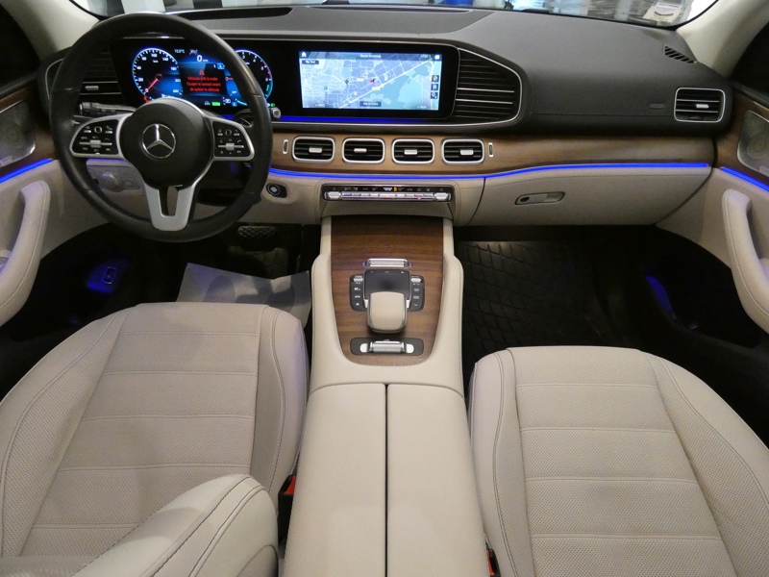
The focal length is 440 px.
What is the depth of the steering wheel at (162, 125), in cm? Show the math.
Edge pixels: (161, 14), (161, 241)
Physical size ~ 40.7 cm
Apparent size = 241 - 14 = 227 px
Depth = focal length * physical size / apparent size = 440 * 40.7 / 227 = 78.9 cm
